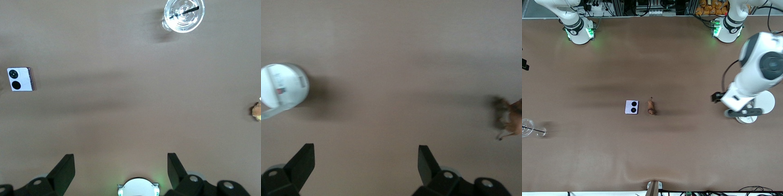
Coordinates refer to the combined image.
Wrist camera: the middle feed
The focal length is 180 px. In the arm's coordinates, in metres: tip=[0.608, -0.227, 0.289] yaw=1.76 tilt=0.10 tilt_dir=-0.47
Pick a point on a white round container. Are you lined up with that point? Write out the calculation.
White round container: pixel (281, 84)
Where the gripper would land: (380, 93)
Gap right in the image ≈ -0.240 m
Gap up in the image ≈ 0.032 m
Image right, in the arm's axes = (cos(yaw), sin(yaw)) = (cos(1.76), sin(1.76)) = (-0.188, 0.982)
Image up, in the arm's axes = (-sin(yaw), cos(yaw)) = (-0.982, -0.188)
Move = gap right × image right + gap up × image up = -0.240 × (-0.188, 0.982) + 0.032 × (-0.982, -0.188) = (0.014, -0.242) m
Goal = tip + move = (0.608, -0.227) + (0.014, -0.242) = (0.622, -0.469) m
Length of the move = √(0.014² + (-0.242)²) = 0.242 m
Lined up (within 0.02 m)? 0.242 ≥ 0.02, so no
